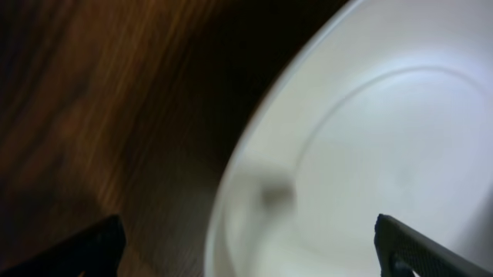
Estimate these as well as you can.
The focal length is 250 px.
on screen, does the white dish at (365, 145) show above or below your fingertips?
above
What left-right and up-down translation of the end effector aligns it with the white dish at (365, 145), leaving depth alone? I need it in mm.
right by 61 mm, up by 15 mm
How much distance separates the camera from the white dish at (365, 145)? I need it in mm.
126 mm
